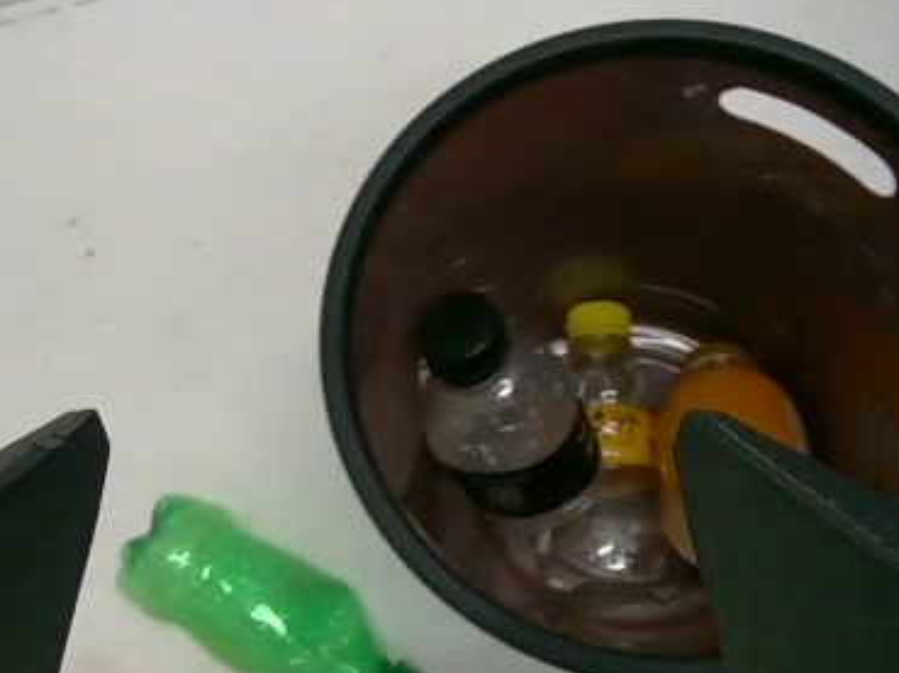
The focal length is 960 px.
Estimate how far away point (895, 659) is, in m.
0.08
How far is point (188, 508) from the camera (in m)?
0.46
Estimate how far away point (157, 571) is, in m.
0.46
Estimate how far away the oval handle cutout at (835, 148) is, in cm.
29.0
